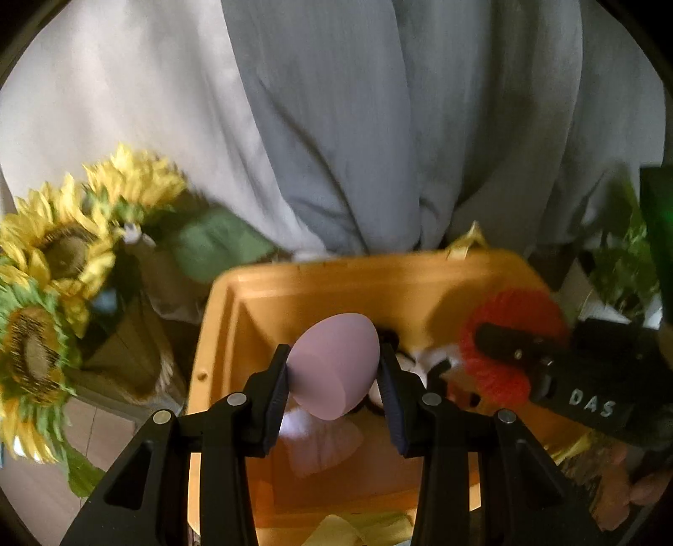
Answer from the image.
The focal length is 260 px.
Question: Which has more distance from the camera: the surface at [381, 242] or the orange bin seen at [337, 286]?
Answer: surface at [381, 242]

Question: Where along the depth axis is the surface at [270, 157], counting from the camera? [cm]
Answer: 26.5

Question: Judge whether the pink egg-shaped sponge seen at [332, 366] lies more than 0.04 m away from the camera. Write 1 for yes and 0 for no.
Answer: 1

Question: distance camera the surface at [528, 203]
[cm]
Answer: 19.8

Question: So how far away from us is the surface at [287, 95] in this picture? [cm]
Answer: 17.6

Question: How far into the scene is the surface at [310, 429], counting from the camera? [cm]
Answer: 18.9

